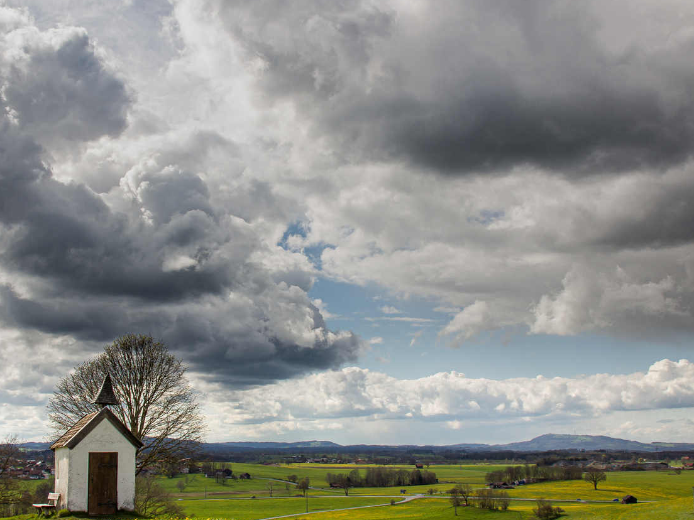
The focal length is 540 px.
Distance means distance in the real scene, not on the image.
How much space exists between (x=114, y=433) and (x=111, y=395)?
19.1 ft

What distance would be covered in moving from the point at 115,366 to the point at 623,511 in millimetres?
56765

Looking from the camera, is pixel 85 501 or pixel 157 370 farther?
pixel 157 370

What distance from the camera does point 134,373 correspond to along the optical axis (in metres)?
40.7

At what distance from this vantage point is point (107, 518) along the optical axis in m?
27.6

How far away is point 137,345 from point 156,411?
18.0 ft

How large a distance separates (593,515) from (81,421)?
193ft

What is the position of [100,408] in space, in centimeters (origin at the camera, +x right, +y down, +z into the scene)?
(-1669, 1017, 3406)

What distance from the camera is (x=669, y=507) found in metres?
60.1

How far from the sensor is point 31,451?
61.6 metres

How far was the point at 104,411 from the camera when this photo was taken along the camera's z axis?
29940 mm

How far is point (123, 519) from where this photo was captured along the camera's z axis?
2761 centimetres

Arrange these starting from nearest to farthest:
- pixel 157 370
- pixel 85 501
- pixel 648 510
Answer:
pixel 85 501 < pixel 157 370 < pixel 648 510

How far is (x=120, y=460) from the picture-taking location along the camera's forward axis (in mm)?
30109

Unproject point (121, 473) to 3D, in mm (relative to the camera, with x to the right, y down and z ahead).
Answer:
(-13429, 12837, 29996)

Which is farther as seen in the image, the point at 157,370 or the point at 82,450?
the point at 157,370

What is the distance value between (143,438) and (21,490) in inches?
715

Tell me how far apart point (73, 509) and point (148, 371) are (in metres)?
14.0

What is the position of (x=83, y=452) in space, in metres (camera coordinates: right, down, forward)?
(-15.16, 11.20, 28.83)

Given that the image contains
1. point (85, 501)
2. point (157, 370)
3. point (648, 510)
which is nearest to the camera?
point (85, 501)

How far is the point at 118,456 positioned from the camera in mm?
30043

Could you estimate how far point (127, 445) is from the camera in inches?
1209
